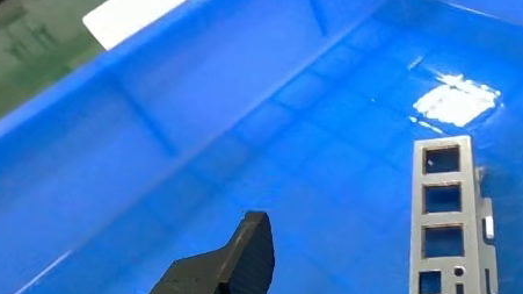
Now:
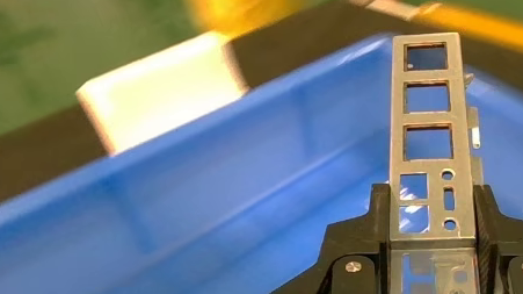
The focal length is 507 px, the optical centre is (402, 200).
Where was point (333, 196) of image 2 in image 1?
[355, 69]
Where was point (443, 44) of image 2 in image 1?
moved
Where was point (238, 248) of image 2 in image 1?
[263, 136]
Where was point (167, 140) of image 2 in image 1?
[160, 25]
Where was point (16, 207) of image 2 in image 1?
[20, 114]
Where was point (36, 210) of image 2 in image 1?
[40, 114]
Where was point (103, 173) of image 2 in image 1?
[101, 68]
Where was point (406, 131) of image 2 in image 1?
moved
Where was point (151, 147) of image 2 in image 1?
[145, 35]
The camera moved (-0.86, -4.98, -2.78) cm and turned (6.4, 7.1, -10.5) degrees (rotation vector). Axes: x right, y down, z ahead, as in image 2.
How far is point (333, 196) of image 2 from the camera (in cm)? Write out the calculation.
In image 1: (355, 69)
Lens distortion: small
Without the rotation = (355, 69) rotated by (-6.4, -7.1, 10.5) degrees = (312, 114)
Disparity in y = 114 - 196 = -82 px
Pixels from centre = 114 - 200 = -86 px
Depth = (focal length * move down - pixels from centre * move ahead) / disparity = (507 * (-4.98) - (-86) * (-2.78)) / (-82) = (-2524.86 - 239.08) / (-82) = -2763.94 / (-82) = 33.7 cm
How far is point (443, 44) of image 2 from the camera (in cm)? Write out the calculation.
In image 1: it moved, so can't triangulate
Depth ≈ 20.1 cm
